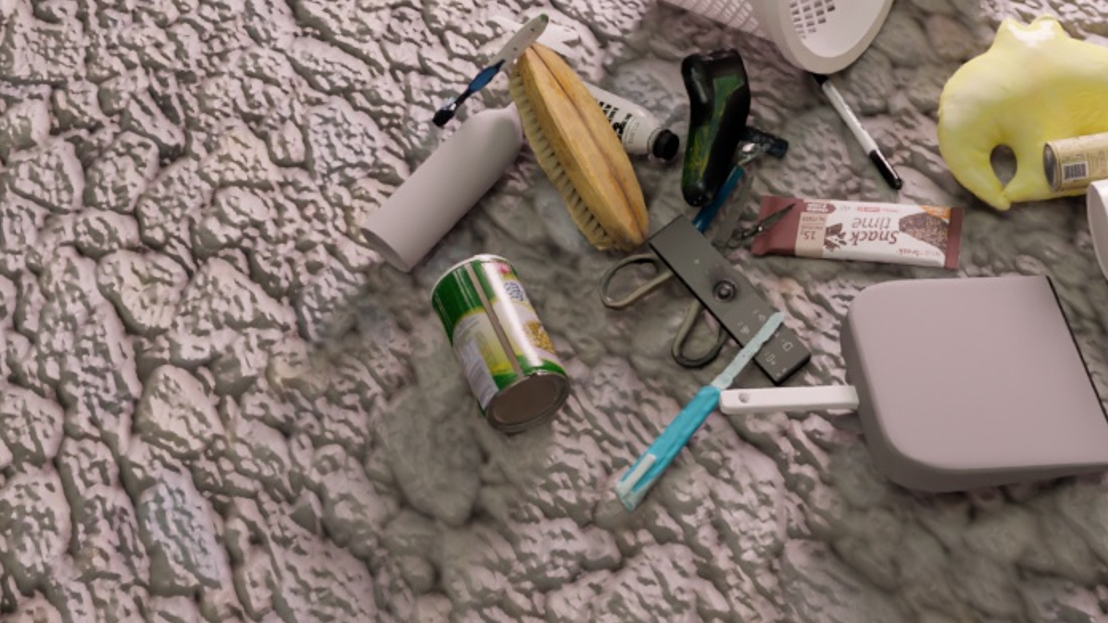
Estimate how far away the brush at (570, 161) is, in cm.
115.9
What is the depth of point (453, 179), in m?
1.165
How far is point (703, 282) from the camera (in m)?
1.105
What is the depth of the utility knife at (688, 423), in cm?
104.1
